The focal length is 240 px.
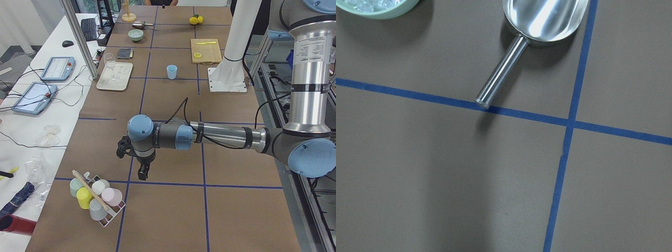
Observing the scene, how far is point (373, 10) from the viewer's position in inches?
11.57

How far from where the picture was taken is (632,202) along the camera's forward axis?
32.6 cm

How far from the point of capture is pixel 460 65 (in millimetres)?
328

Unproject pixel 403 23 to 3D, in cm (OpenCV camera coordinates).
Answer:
(-13.7, -13.8, 32.9)

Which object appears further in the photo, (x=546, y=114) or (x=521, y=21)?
(x=546, y=114)

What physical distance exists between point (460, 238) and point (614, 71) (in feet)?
1.01

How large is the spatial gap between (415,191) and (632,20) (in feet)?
1.22

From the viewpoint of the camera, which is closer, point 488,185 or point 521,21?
point 521,21

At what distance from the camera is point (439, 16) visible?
1.074ft

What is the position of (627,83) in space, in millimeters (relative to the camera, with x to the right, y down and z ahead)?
(163, -55, 323)

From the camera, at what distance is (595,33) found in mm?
322

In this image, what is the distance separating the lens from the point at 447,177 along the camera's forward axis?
1.092 feet

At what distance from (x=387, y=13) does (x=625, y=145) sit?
0.34 meters

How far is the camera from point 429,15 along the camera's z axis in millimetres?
328

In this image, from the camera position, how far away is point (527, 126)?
0.33 meters

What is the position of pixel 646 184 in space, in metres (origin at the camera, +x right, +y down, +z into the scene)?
(0.190, 0.080, 0.325)

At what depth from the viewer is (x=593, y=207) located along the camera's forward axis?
327 millimetres

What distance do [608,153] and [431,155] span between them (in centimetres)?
23.9

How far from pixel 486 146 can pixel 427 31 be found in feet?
0.58

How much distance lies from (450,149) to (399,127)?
7.7 centimetres
